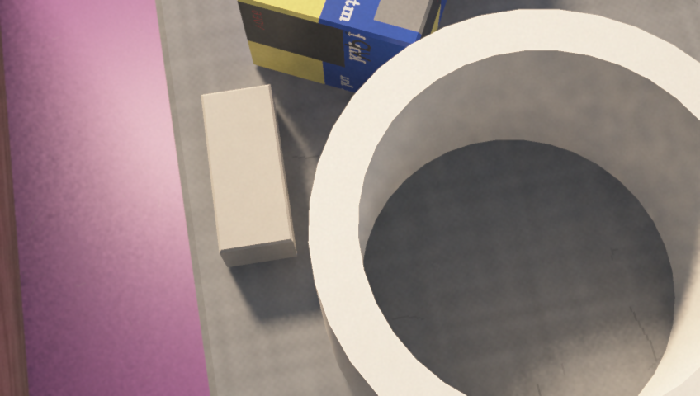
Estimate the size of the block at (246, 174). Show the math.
Physical span ≈ 4.3 cm
Edge pixels: (234, 90), (259, 261)
Span in pixels = sqrt((259 - 234)^2 + (261 - 90)^2) = 173 px
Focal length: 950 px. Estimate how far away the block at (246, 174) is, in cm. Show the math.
Depth = focal length * physical span / span in pixels = 950 * 4.3 / 173 = 23.6 cm
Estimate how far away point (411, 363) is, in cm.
17.6
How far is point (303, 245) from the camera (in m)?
0.235
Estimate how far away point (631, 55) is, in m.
0.197
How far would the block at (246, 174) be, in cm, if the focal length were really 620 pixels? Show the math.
Depth = focal length * physical span / span in pixels = 620 * 4.3 / 173 = 15.4 cm
